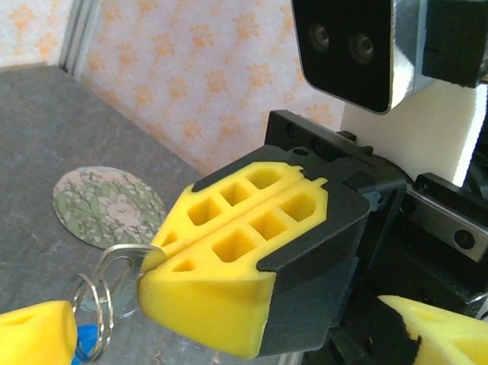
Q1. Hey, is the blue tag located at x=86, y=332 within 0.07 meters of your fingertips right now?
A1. yep

